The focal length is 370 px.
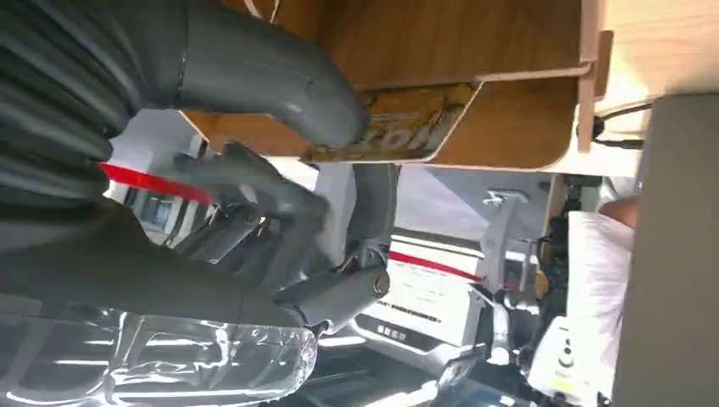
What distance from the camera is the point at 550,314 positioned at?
1.810 metres

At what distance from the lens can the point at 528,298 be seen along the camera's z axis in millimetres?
2019

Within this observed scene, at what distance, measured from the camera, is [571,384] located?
1693 mm

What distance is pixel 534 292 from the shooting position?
2.085 meters

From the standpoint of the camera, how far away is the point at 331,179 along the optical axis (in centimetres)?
143.4

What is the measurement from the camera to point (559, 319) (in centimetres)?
173.4

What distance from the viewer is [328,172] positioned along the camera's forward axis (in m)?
1.468
